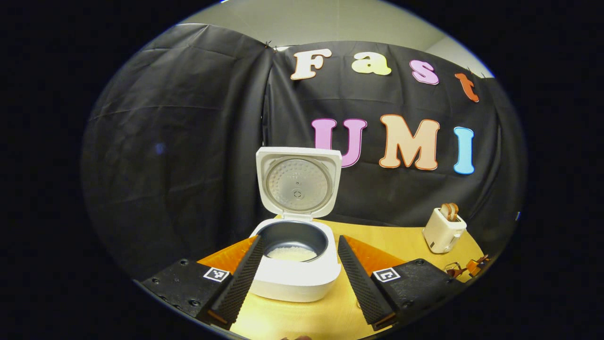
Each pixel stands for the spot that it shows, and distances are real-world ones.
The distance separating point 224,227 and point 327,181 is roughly 67.2 centimeters.
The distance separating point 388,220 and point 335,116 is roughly 69.2 centimeters.
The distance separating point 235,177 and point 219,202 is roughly 17.2 centimeters.
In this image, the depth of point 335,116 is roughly 71.6 centimeters.
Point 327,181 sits 39.2 centimeters from the camera.
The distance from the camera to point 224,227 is 70.9 centimeters.
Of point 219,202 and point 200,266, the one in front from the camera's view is point 200,266.
